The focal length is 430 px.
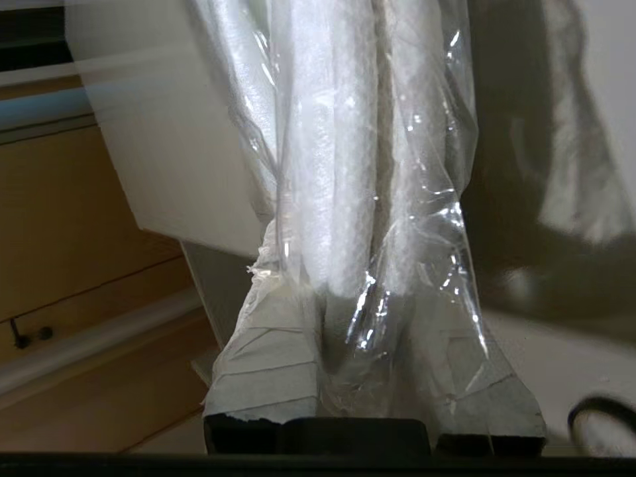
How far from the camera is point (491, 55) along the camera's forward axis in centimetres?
30.0

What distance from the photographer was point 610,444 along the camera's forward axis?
34.3 centimetres

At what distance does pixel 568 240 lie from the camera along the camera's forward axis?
1.010ft

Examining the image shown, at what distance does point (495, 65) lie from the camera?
300 millimetres
